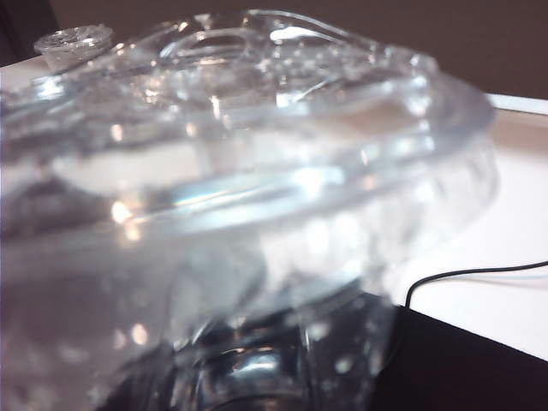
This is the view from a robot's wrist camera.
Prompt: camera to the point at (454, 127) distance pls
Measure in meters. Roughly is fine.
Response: 0.44 m

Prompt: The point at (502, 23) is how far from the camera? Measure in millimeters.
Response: 409 mm

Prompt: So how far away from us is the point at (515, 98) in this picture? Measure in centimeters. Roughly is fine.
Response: 49 cm

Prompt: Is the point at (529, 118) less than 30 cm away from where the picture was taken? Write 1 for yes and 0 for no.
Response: 0

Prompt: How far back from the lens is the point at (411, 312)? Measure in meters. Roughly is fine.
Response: 0.24 m

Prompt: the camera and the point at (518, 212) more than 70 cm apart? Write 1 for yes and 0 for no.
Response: 0

